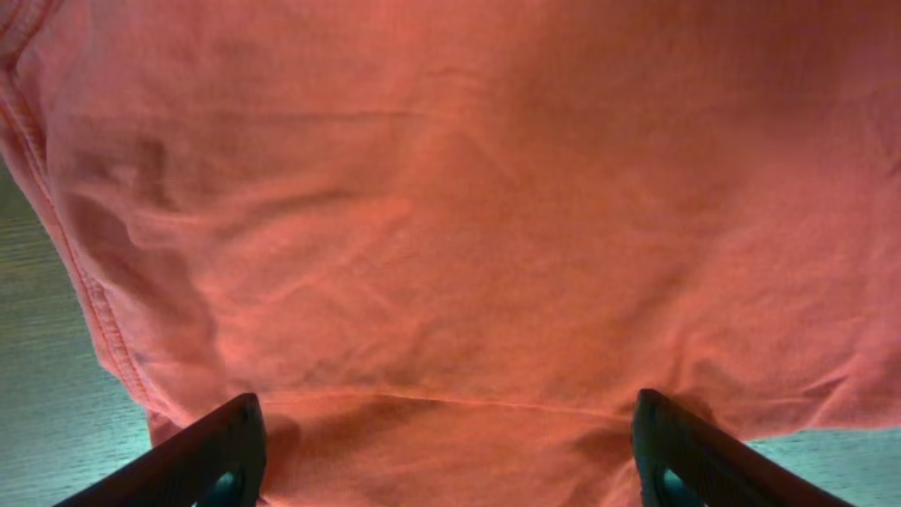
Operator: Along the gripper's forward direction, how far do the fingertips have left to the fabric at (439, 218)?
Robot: Approximately 9.7 cm
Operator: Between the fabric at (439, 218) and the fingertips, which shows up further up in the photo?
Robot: The fabric at (439, 218)
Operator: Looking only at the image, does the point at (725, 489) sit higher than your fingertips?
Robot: No
